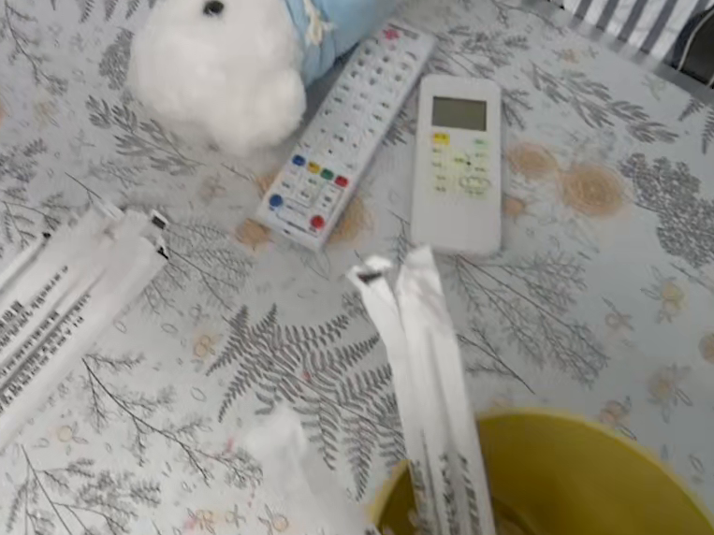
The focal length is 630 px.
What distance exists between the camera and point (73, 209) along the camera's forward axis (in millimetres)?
407

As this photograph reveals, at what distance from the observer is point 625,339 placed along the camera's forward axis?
0.420 m

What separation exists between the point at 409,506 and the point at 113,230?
0.266 metres

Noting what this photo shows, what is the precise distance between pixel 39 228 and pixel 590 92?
0.401m

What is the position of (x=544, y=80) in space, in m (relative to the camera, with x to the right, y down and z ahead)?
(0.126, -0.125, 0.501)

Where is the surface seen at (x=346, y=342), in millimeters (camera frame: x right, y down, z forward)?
(-10, 44, 393)

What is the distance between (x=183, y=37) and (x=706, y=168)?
1.160ft

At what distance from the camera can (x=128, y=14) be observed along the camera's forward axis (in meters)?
0.487

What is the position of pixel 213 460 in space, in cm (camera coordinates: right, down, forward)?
(-8.4, 10.4, 35.0)

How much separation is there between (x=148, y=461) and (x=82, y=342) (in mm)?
80

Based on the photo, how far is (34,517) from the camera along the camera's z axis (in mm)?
320

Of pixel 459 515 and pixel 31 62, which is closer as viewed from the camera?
pixel 459 515

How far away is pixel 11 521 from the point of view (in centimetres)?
31.7

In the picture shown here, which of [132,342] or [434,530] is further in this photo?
[132,342]

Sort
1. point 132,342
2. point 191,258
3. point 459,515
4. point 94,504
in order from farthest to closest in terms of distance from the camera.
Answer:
1. point 191,258
2. point 132,342
3. point 94,504
4. point 459,515

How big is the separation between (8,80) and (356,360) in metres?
0.330

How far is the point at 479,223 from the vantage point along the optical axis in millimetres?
422

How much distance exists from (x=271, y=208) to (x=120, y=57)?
18.4 centimetres

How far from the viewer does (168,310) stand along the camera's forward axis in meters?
0.384

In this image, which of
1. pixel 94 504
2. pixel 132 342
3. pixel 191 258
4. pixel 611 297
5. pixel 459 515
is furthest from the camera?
pixel 611 297

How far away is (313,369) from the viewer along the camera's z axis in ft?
1.255

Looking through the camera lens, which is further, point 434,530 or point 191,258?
point 191,258

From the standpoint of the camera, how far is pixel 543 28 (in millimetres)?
524
